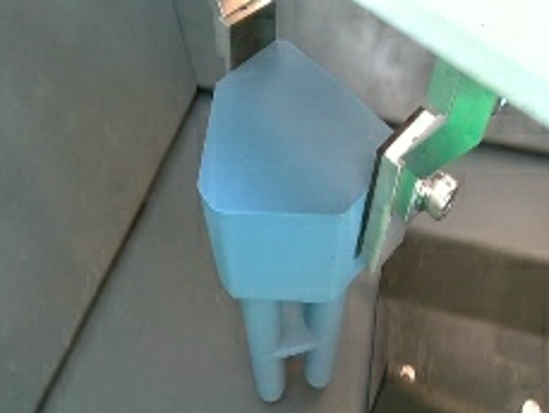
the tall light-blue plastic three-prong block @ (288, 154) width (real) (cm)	5.9
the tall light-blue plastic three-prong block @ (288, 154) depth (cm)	14.9
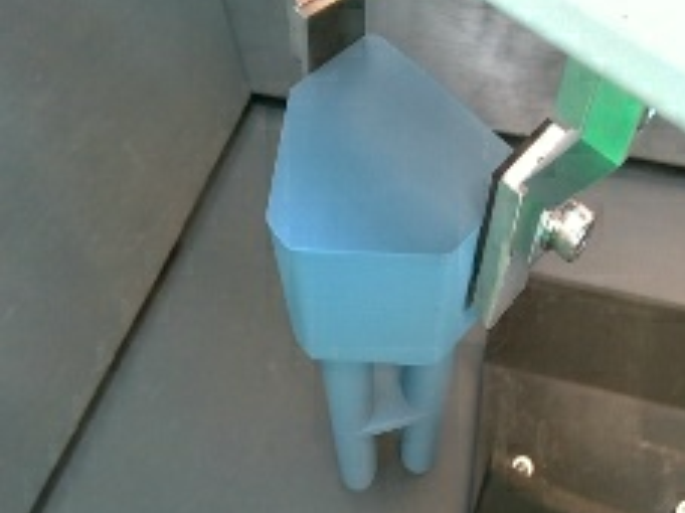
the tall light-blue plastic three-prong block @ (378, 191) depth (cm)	14.5
